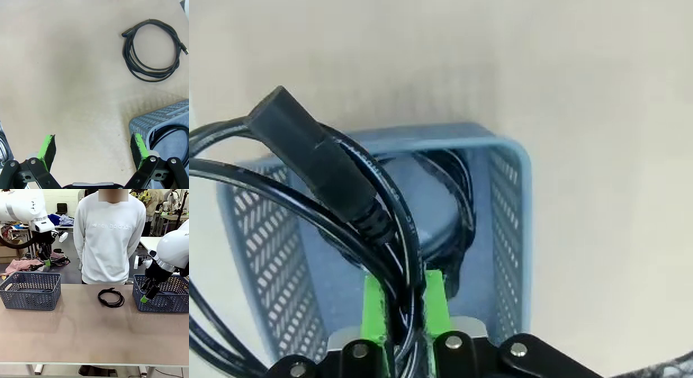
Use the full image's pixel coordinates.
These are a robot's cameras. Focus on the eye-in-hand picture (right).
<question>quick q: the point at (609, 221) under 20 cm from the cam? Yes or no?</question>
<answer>No</answer>
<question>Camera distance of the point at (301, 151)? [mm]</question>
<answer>111 mm</answer>
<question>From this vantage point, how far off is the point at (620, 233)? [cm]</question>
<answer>43.1 cm</answer>
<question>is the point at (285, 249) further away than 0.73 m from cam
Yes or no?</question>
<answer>No</answer>
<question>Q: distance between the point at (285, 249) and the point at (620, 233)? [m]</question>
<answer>0.359 m</answer>
